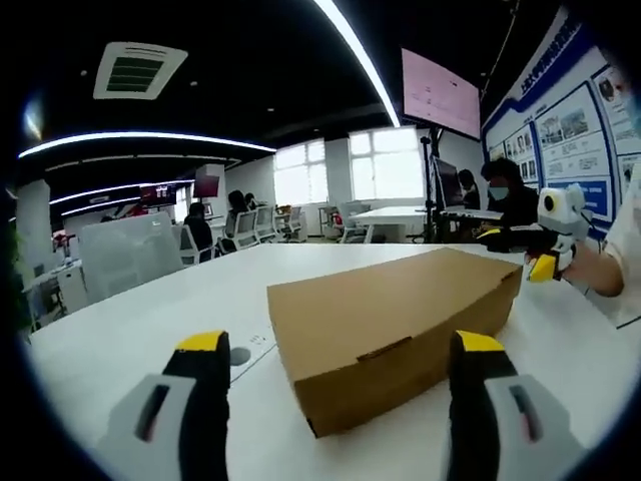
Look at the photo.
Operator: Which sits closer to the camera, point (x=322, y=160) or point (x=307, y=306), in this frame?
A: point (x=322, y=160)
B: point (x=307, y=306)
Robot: B
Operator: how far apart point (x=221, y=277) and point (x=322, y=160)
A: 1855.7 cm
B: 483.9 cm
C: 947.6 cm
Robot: B
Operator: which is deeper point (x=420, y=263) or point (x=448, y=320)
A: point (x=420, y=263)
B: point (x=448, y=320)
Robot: A
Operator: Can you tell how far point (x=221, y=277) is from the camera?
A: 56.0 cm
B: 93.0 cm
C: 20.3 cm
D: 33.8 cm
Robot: A
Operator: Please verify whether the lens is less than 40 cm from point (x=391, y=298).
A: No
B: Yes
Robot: B
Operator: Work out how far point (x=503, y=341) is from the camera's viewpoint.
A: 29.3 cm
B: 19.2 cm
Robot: B
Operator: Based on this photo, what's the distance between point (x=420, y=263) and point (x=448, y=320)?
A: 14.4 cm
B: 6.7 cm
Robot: A
